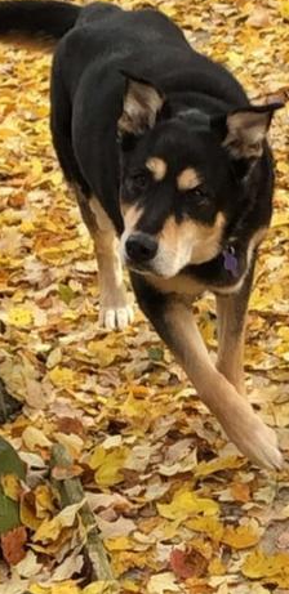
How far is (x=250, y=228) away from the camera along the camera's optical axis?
15.2ft

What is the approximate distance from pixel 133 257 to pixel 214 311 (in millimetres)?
1741

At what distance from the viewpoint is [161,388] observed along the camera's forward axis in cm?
533

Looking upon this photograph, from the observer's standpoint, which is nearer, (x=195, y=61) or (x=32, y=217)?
(x=195, y=61)

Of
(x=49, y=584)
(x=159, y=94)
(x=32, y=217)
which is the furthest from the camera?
(x=32, y=217)

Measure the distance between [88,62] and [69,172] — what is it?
78 centimetres

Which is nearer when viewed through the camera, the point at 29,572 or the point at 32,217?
the point at 29,572

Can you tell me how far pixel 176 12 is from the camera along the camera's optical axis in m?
10.2

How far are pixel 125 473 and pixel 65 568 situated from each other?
79 cm

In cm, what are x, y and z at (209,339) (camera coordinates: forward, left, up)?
(570, -32, -21)

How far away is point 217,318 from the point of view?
5175mm

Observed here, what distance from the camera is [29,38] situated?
630 cm

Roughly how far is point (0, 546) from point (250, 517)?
36.2 inches

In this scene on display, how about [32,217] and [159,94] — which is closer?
[159,94]

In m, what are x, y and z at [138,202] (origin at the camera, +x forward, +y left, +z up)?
(4.33, 0.02, 0.35)

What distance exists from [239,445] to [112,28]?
2.20 meters

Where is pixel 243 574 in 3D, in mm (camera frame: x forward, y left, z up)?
(3909, -330, -928)

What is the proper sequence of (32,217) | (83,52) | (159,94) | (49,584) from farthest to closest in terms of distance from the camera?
(32,217) → (83,52) → (159,94) → (49,584)

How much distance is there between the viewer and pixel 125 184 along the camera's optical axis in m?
4.48

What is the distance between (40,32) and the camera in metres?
6.28

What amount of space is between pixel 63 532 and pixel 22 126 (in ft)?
16.8

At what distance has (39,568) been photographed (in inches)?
153

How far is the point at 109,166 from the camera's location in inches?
199
